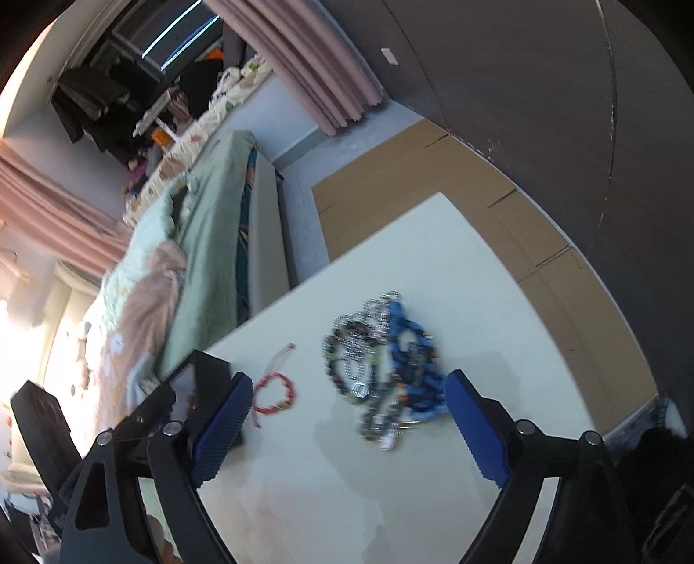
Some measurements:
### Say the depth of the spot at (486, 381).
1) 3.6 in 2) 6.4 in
2

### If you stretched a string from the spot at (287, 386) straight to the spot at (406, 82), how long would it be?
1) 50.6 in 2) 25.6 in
1

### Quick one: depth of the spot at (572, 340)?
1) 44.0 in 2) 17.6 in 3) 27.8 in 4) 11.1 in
2

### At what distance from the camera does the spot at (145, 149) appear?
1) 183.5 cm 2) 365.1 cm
1

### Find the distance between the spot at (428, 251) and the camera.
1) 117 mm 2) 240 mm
2

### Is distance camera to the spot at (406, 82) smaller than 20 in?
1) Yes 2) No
2

